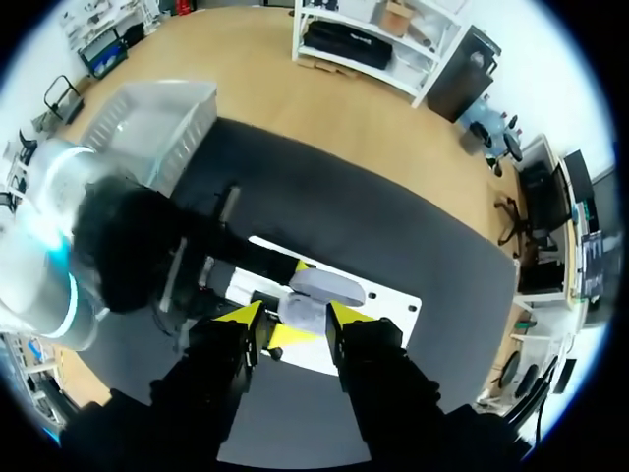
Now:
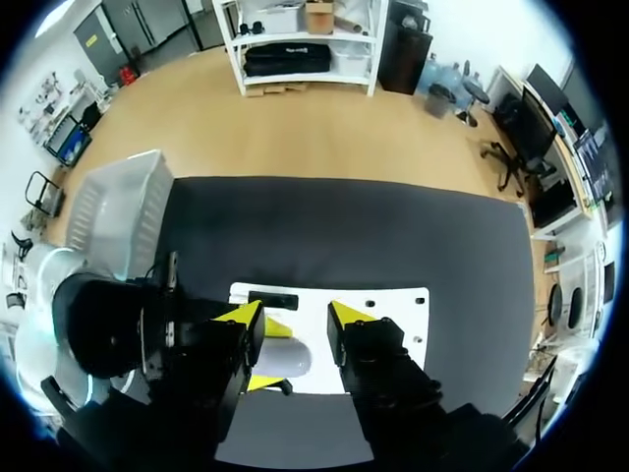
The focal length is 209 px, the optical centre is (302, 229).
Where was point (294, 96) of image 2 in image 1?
[341, 80]
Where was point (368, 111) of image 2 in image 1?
[406, 120]
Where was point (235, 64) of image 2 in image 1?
[296, 29]
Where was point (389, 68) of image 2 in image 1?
[441, 90]
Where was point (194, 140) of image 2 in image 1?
[231, 87]
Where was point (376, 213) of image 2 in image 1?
[400, 218]
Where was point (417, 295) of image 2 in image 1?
[411, 302]
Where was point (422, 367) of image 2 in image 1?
hidden
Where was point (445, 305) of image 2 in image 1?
[431, 321]
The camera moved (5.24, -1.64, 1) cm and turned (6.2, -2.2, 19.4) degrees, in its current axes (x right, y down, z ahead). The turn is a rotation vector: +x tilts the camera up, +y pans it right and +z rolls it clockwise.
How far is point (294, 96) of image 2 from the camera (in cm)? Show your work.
Match in image 1: (341, 80)
Lens distortion: too large to triangulate
Estimated depth ≈ 151.0 cm
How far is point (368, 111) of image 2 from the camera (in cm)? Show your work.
Match in image 1: (406, 120)
Lens distortion: too large to triangulate
Estimated depth ≈ 141.8 cm
